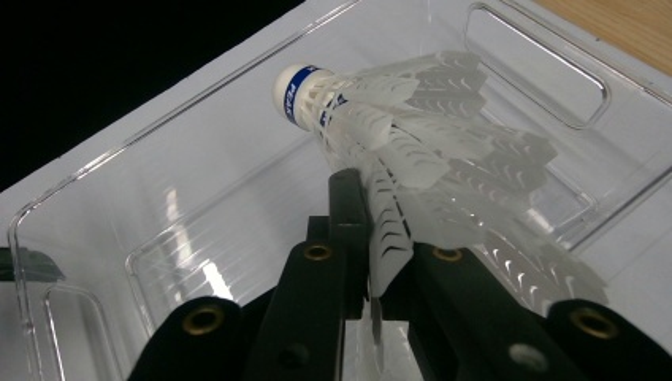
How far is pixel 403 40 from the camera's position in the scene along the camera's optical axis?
0.889 ft

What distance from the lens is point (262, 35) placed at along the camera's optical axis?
0.995ft

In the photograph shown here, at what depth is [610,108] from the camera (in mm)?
215

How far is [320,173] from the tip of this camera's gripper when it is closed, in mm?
124

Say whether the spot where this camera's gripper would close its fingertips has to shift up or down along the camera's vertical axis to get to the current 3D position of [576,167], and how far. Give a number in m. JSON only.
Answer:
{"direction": "up", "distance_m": 0.020}

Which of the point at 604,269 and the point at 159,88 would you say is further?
the point at 159,88

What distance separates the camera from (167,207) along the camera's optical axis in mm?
245

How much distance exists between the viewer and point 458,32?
0.263 m

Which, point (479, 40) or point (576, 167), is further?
point (479, 40)

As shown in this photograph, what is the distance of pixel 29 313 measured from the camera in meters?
0.228

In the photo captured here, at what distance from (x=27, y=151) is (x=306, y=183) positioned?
262 millimetres

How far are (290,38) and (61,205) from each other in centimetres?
22.6

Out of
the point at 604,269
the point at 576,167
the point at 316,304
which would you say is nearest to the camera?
the point at 316,304

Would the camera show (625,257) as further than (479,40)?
No

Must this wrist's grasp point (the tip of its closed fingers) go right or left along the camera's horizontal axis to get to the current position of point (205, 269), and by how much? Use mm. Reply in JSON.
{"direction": "left", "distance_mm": 92}

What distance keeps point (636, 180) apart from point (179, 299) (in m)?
0.278

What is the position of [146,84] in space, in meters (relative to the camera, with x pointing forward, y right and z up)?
(0.316, -0.174, 0.097)

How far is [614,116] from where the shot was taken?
0.698ft

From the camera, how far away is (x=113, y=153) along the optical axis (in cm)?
27.7

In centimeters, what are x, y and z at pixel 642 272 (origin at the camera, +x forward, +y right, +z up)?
(17.4, 15.7, -4.2)

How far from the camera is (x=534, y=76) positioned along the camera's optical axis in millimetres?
235

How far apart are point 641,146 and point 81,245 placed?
0.371 meters

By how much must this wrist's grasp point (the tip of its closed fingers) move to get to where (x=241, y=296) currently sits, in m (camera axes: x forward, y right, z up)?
(0.094, -0.065, -0.057)

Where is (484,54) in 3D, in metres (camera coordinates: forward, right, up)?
(0.250, 0.108, 0.099)

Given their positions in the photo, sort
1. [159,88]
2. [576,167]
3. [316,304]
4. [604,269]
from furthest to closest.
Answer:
[159,88]
[576,167]
[604,269]
[316,304]

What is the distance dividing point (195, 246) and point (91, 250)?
3.23 inches
